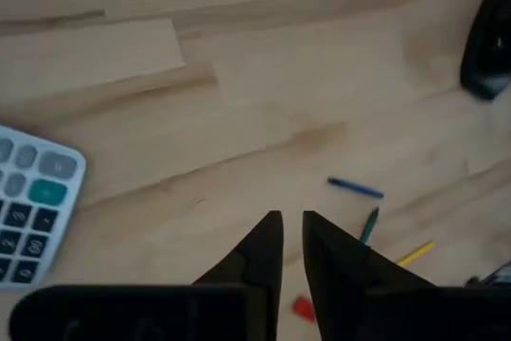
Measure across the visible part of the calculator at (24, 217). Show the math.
Physical span: about 12.1 cm
Opposite edges: (24, 133), (24, 287)
Span in the image = 287 - 133 = 154 px
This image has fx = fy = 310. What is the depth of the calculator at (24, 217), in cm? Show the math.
Depth = focal length * physical span / span in the image = 310 * 12.1 / 154 = 24.4 cm
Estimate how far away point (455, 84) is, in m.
0.428
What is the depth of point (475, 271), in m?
0.523
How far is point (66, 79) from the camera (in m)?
0.239
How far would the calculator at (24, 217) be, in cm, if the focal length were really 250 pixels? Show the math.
Depth = focal length * physical span / span in the image = 250 * 12.1 / 154 = 19.6 cm
